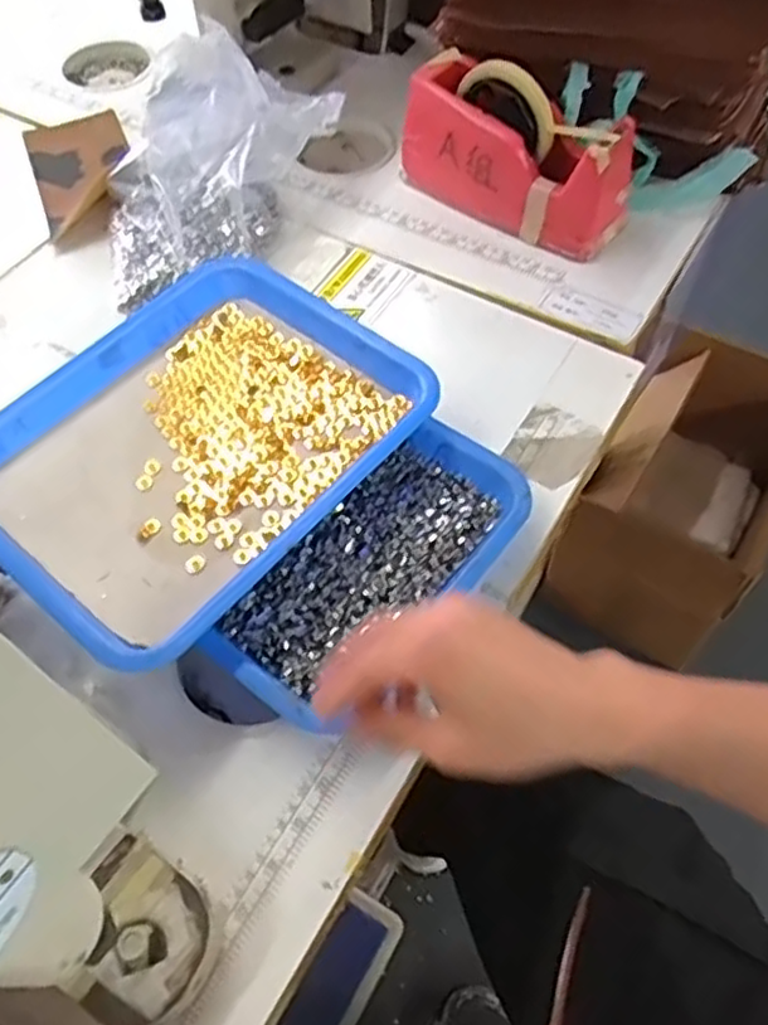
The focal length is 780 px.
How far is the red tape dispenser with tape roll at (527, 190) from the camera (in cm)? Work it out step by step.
Opposite edges: (406, 104), (627, 205)
Actual span ≈ 21.0 cm
Span in the image = √((627 - 406)² + (205 - 104)²) = 243 px
Depth = focal length × actual span / span in the image = 780 × 21.0 / 243 = 67.4 cm
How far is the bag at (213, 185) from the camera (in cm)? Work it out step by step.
Opposite edges: (258, 71), (122, 313)
Actual span ≈ 22.8 cm
Span in the image = √((258 - 122)² + (313 - 71)²) = 278 px
Depth = focal length × actual span / span in the image = 780 × 22.8 / 278 = 64.0 cm
